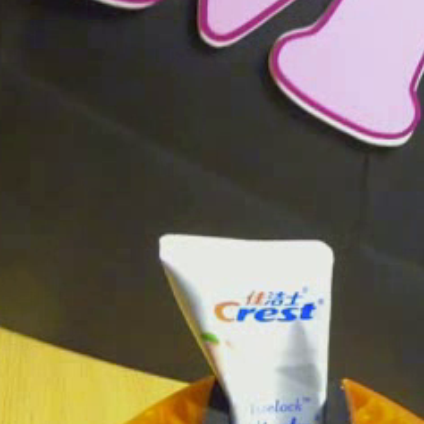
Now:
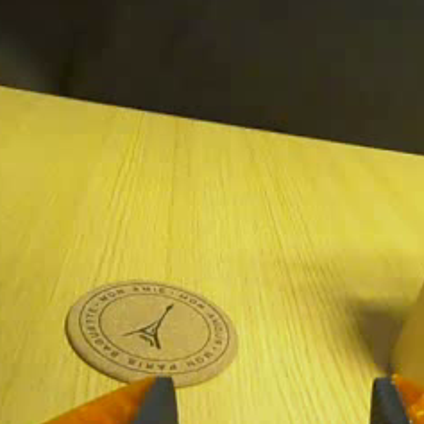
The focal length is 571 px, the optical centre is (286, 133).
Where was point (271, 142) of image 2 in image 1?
[6, 363]
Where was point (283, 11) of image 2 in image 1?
[46, 209]
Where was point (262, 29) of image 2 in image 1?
[16, 225]
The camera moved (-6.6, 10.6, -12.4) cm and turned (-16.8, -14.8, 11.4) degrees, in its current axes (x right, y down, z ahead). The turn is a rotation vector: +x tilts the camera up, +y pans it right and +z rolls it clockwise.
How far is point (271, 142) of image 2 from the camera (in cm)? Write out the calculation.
In image 1: (6, 363)
Lens distortion: too large to triangulate
Estimated depth ≈ 62.1 cm
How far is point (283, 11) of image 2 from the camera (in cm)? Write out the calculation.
In image 1: (46, 209)
Lens distortion: too large to triangulate
Estimated depth ≈ 57.6 cm
